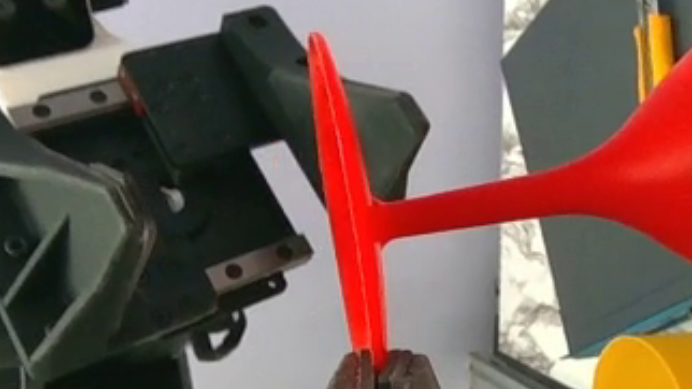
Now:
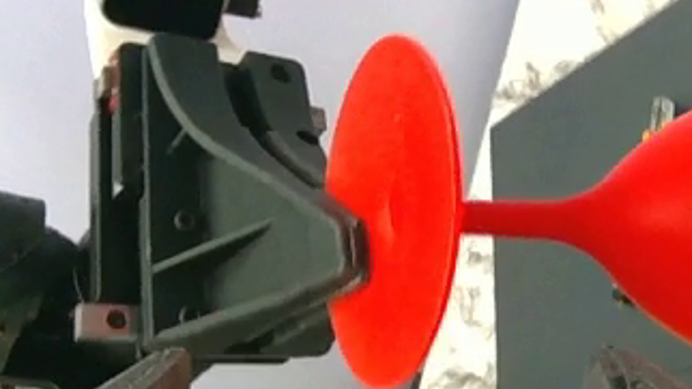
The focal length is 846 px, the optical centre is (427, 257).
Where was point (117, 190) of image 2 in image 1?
moved
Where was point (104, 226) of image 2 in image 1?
moved
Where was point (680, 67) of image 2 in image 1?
out of view
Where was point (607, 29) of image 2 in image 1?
out of view
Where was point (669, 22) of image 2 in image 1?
out of view
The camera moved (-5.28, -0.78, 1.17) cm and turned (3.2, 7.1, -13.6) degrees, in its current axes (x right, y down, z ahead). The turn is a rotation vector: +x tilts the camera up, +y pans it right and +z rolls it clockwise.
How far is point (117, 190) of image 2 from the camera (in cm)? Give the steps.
Same point in image 1: it moved, so can't triangulate
Depth by eye ~ 25.4 cm
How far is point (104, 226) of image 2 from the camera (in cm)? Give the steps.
Same point in image 1: it moved, so can't triangulate
Depth by eye ~ 25.6 cm
